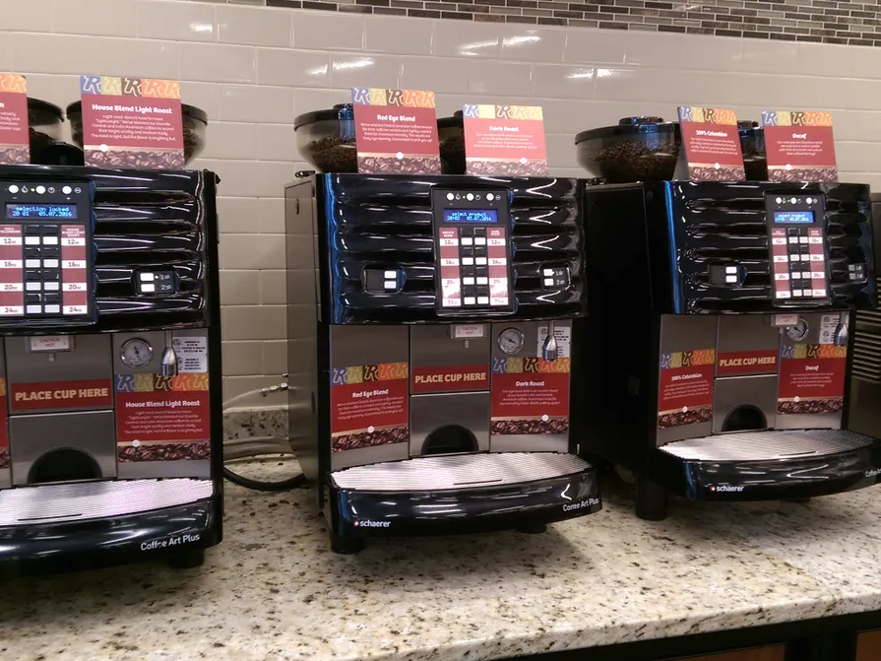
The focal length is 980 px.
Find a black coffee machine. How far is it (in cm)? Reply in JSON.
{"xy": [718, 327], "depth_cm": 148.3}
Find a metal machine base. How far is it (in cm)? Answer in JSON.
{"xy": [48, 528], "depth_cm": 112.9}
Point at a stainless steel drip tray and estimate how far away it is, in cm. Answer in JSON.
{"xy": [48, 504], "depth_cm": 119.5}
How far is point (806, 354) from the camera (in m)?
1.55
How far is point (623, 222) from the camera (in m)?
1.47
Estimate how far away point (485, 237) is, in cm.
128.5
